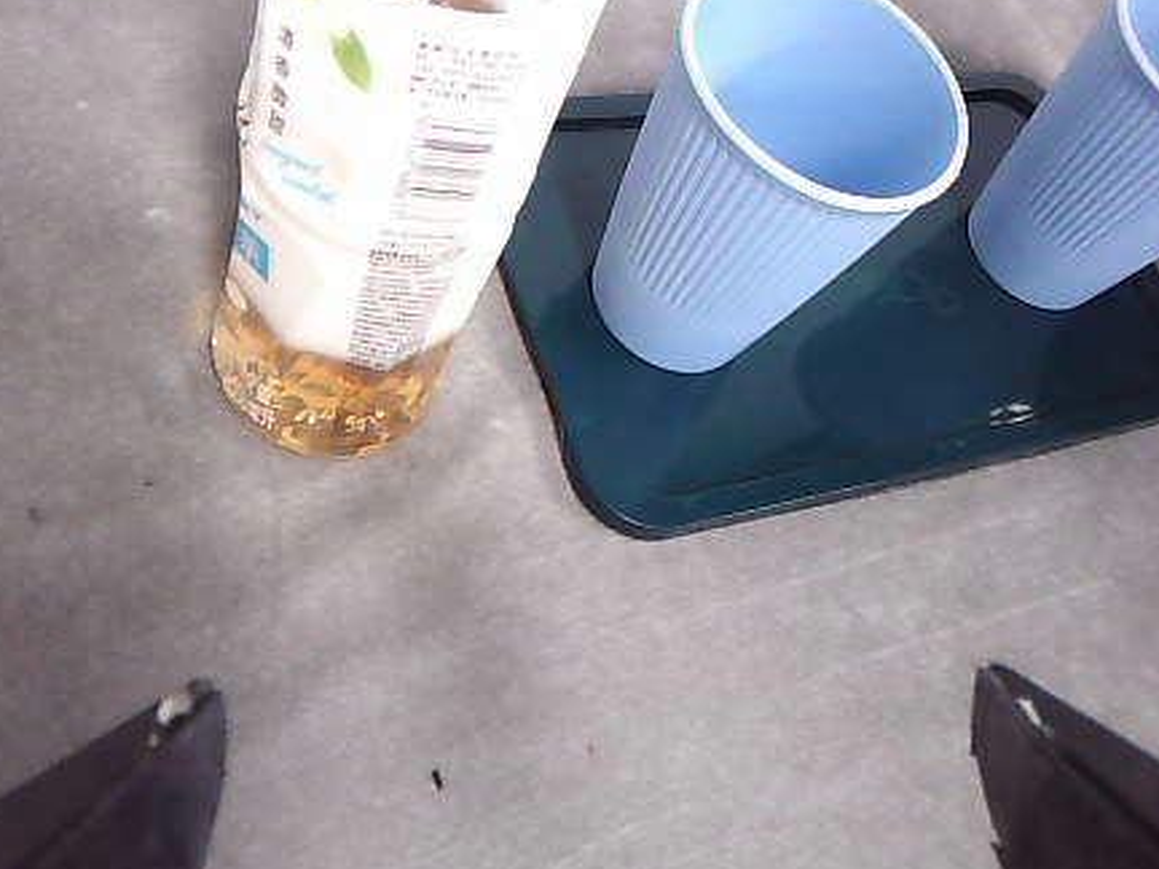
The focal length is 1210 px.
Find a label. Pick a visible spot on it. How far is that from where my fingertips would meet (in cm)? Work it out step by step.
Where the fingertips would meet: at (612, 710), depth ≈ 12.3 cm
Label: at (395, 113), depth ≈ 21.9 cm
Ahead = object depth - fingertip depth = 21.9 - 12.3 = 9.6 cm
Right of the fingertips ≈ -3.8 cm
Down from the fingertips ≈ -8.4 cm
Distance = sqrt(ahead^2 + right^2 + down^2) = sqrt(9.6^2 + (-3.8)^2 + (-8.4)^2) = 13.3 cm
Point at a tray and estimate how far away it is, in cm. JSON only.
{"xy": [913, 374], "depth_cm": 41.4}
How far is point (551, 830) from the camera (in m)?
0.311
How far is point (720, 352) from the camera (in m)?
0.372
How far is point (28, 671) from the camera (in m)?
0.290
